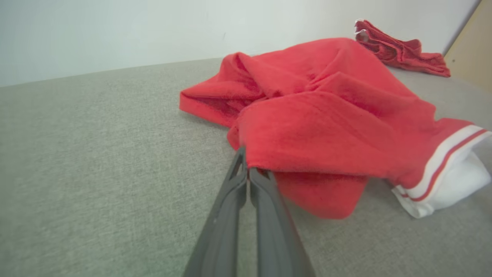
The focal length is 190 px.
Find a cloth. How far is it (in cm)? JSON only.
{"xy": [398, 53], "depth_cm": 32.6}
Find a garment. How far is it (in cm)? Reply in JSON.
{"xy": [333, 127], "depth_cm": 10.6}
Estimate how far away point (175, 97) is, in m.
0.215
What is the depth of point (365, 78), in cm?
15.9
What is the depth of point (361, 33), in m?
0.384
